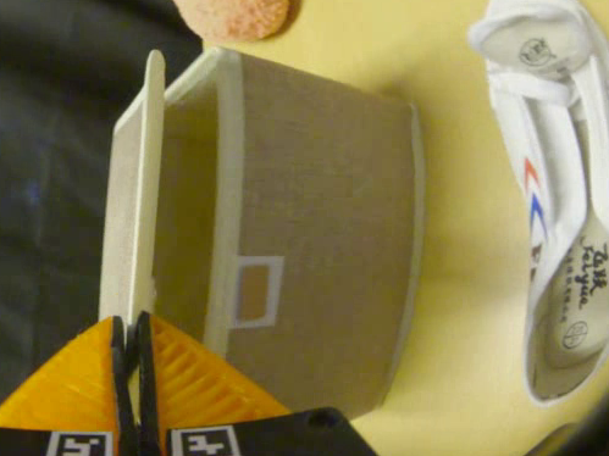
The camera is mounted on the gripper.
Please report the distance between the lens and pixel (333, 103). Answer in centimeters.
Estimated at 20.8 cm.

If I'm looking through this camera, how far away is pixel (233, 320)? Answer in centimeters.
17.4 cm.

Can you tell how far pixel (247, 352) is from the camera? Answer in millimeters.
Roughly 181 mm.

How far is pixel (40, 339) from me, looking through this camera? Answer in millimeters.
564 mm or so.

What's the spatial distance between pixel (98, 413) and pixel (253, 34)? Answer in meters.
It comes to 0.413 m.

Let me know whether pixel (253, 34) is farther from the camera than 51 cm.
No

